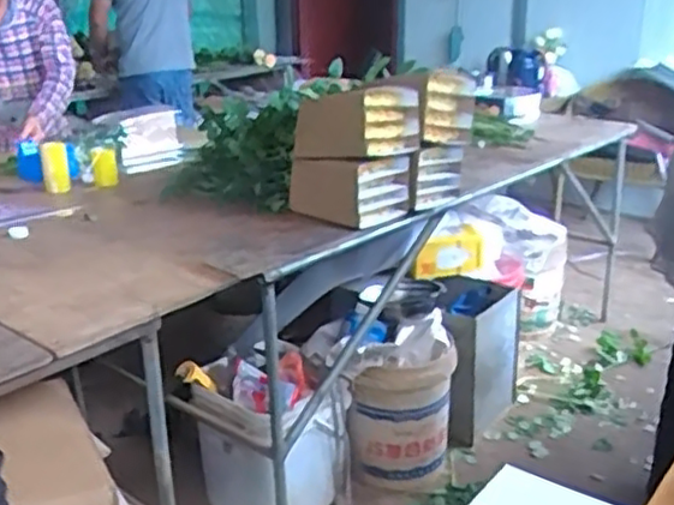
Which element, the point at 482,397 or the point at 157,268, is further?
the point at 482,397

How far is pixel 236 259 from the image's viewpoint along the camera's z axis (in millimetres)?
1387

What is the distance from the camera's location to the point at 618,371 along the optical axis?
2.441 meters

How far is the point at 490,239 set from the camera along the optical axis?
2.302m

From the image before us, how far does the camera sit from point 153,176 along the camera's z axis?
1.821 m

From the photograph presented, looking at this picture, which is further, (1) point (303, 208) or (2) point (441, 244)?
(2) point (441, 244)

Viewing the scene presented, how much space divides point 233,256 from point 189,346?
1.005m

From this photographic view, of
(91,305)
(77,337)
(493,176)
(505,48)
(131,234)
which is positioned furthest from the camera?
(505,48)

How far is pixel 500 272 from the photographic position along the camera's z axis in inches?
89.43

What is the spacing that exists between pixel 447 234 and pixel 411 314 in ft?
1.255

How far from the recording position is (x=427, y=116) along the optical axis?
5.207 ft

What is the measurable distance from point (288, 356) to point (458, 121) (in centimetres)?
64.9

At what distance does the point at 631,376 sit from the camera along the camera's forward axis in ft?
7.977

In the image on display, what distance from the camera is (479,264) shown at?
2177mm

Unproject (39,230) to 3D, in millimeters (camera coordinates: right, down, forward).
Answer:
(-584, -42, 1530)

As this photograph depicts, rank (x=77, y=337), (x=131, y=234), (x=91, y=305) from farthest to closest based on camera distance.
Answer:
1. (x=131, y=234)
2. (x=91, y=305)
3. (x=77, y=337)

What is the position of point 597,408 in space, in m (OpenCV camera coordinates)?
(0.750, 0.449, 2.233)

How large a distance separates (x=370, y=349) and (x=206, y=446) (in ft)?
1.461

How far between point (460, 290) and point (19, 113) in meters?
1.284

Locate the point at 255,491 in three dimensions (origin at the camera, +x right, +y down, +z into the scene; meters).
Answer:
(-0.178, 0.520, 1.696)

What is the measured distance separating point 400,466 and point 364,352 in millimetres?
365

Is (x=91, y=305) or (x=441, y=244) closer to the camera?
(x=91, y=305)

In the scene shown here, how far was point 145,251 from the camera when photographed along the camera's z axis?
1.464 m
